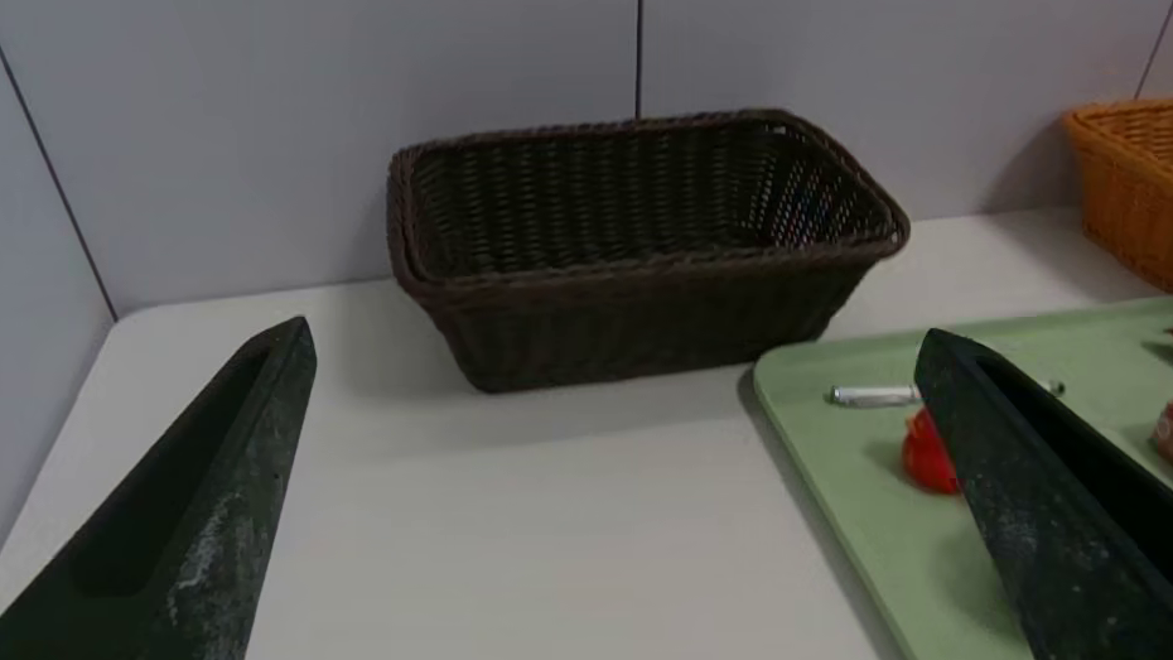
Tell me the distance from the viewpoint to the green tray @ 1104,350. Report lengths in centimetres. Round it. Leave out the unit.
51
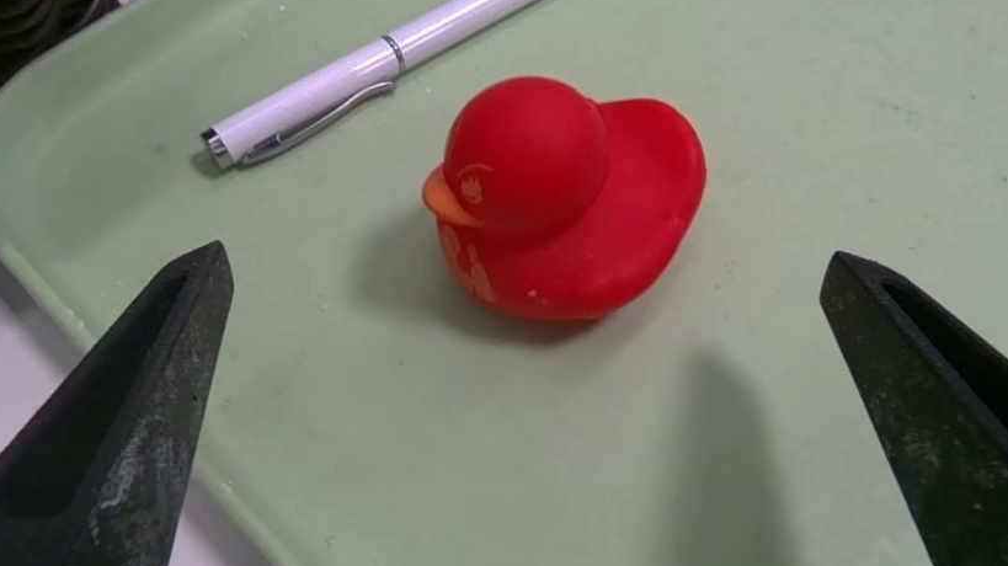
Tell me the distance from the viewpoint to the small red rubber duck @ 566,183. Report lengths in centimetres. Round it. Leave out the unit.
13
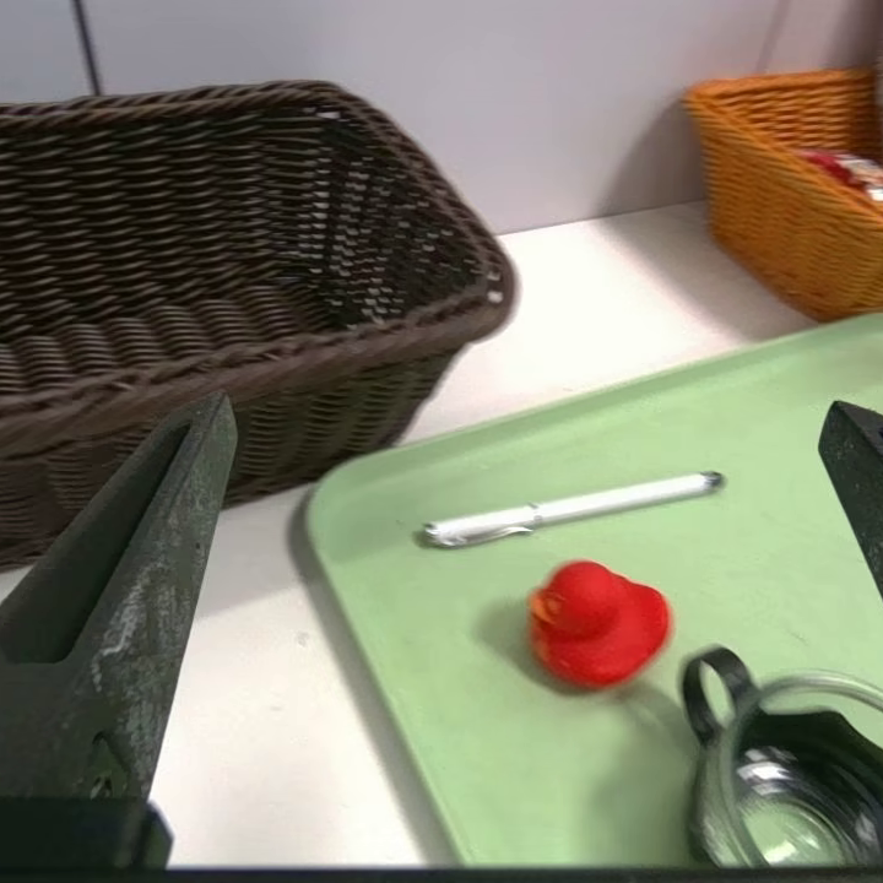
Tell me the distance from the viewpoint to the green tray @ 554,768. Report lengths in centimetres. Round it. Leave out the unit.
26
